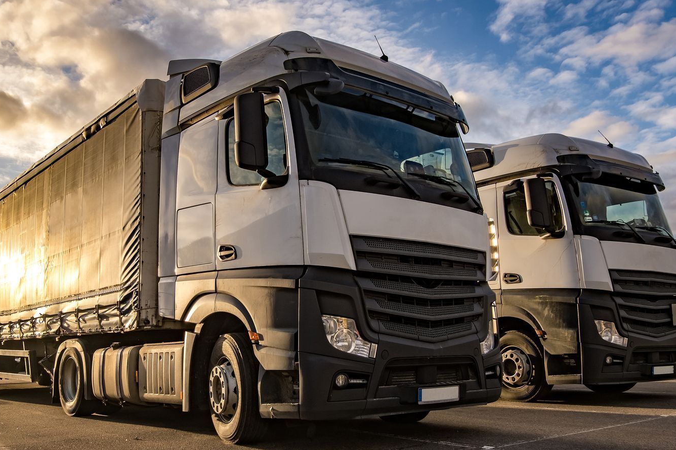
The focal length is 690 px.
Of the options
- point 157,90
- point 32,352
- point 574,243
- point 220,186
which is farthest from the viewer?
point 32,352

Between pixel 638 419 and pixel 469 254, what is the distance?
3.03 metres

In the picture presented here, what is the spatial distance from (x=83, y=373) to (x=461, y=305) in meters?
5.15

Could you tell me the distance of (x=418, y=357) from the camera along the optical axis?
18.9 feet

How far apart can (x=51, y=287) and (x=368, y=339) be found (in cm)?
625

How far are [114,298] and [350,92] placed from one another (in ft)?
12.2

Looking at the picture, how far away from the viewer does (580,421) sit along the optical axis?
7.57 meters

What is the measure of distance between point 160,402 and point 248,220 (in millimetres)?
2348

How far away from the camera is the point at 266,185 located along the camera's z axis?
5.89 metres

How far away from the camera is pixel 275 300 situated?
18.4 ft

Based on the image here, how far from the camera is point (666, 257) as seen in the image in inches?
385

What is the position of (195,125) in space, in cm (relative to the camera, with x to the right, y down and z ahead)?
(-147, -103, 709)

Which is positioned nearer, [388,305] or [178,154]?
[388,305]

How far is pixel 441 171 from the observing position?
264 inches

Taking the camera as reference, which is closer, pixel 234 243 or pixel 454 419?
pixel 234 243

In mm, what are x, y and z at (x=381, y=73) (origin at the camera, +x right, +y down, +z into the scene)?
(407, -1441, 6687)

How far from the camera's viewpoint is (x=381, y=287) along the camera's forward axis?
567 centimetres

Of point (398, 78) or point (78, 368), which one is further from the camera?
point (78, 368)

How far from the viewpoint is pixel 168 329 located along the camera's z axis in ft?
23.7

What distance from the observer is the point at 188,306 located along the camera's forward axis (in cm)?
666

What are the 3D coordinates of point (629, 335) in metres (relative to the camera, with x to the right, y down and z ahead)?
(3.71, 1.42, 9.09)

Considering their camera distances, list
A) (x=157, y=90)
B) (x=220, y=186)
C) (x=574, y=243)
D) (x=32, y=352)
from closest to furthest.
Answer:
(x=220, y=186)
(x=157, y=90)
(x=574, y=243)
(x=32, y=352)

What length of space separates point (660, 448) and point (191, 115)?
5.32 meters
